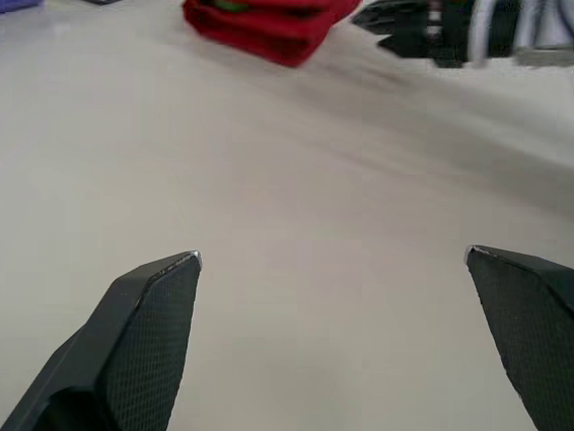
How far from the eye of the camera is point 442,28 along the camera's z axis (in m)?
0.335

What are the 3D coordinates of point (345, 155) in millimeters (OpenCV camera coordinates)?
(43, -43, 288)

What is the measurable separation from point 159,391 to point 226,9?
1.293 feet

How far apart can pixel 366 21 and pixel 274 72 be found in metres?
0.103

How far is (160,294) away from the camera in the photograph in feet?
0.251

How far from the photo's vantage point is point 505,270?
0.083m

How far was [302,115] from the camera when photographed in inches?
12.86

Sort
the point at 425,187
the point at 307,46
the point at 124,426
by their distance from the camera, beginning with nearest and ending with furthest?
the point at 124,426 → the point at 425,187 → the point at 307,46

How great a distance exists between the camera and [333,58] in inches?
16.80

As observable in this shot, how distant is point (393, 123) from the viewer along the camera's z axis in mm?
338

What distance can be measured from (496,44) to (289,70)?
0.183 metres

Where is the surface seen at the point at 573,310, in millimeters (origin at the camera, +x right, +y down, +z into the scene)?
(47, 16, 62)

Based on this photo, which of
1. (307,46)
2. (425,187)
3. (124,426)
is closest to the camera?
(124,426)

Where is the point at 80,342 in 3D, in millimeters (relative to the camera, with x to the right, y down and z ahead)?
(-32, 20, 61)

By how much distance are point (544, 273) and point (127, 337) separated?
0.074 metres

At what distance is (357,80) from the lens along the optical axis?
0.392 meters

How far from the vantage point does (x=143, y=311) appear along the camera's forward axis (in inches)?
2.69

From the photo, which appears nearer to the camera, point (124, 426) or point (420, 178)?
point (124, 426)

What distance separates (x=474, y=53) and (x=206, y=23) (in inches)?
10.31

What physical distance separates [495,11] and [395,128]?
0.120 meters

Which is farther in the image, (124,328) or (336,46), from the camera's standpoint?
(336,46)

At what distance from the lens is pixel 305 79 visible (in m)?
0.379

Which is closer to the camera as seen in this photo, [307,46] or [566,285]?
[566,285]
